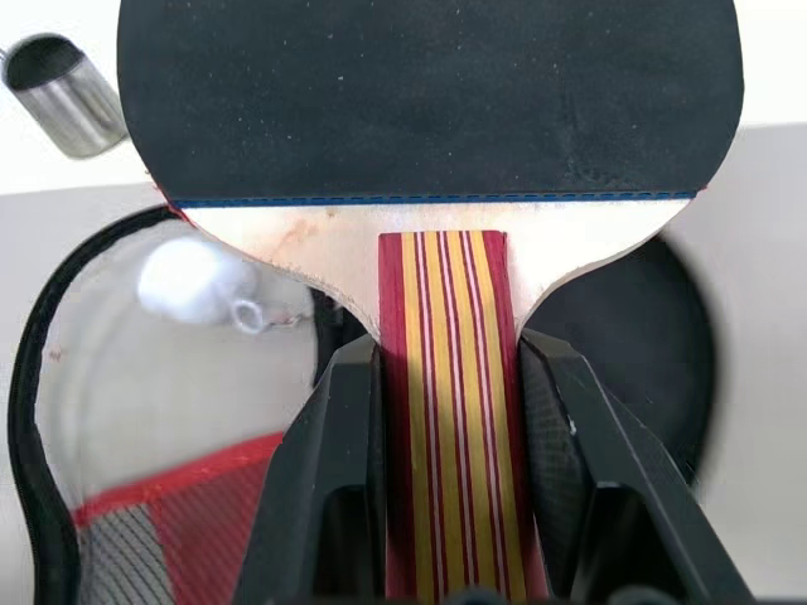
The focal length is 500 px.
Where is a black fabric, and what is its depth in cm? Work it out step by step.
Pixel: (259, 97)
Edges: (122, 100), (740, 100)
Apparent size = 740 - 122 = 618 px
Actual size ≈ 13.5 cm
Depth = focal length × actual size / apparent size = 500 × 13.5 / 618 = 10.9 cm
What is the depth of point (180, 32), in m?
0.108
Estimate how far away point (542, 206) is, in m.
0.103
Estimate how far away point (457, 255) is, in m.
0.095
